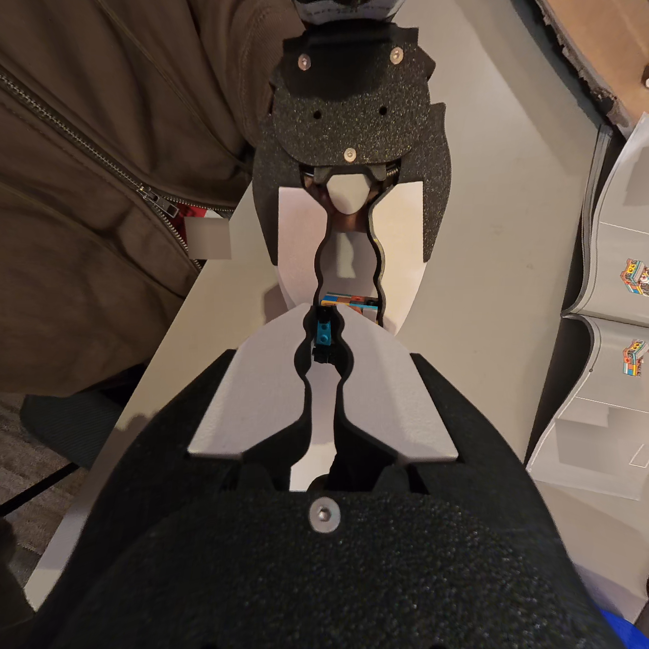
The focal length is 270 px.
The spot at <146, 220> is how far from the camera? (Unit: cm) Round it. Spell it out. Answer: twenty-four centimetres
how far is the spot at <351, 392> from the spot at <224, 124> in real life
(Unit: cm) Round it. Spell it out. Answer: thirty centimetres
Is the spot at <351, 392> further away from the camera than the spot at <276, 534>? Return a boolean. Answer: true
